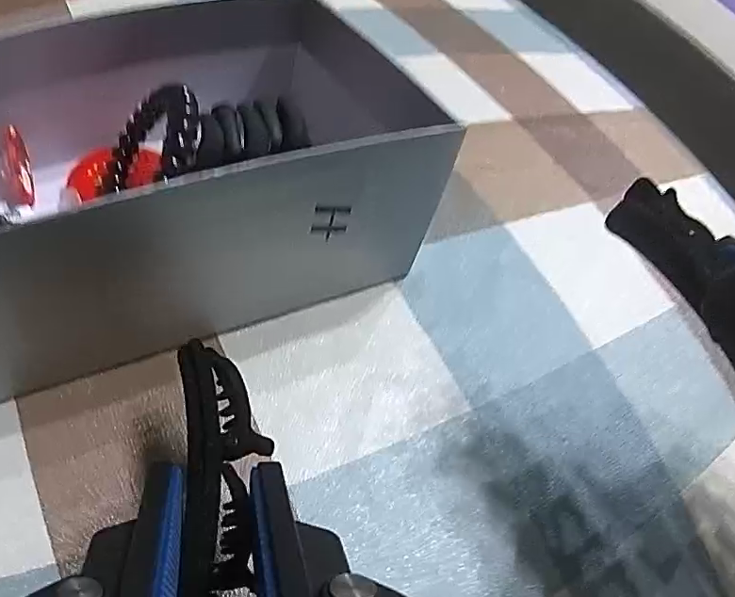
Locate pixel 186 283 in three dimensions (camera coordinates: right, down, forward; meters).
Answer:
(-0.046, -0.004, 0.142)

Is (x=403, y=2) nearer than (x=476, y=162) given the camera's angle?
No

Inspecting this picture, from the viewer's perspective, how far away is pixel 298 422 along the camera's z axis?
6.28 inches

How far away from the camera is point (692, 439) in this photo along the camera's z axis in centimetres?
19.5

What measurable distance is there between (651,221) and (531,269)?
0.10 meters

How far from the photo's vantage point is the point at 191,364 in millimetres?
136

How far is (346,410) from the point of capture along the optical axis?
16.6 cm

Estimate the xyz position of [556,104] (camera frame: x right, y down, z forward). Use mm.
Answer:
(117, -113, 320)

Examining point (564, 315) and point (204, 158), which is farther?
point (564, 315)

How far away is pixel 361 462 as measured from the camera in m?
0.16

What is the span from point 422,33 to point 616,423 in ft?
0.84

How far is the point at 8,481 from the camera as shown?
125 mm

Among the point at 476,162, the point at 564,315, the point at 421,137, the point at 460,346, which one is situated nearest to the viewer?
the point at 421,137

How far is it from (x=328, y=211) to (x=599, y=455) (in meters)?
0.12

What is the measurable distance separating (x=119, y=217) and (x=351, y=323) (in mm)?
89

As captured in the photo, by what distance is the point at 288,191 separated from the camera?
5.40 inches

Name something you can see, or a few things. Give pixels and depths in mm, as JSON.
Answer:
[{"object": "black coil", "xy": [251, 129], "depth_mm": 166}, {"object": "checked tablecloth", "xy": [401, 354], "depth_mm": 183}, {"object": "grey box", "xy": [118, 298], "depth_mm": 132}]

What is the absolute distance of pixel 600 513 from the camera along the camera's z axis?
16.7 centimetres
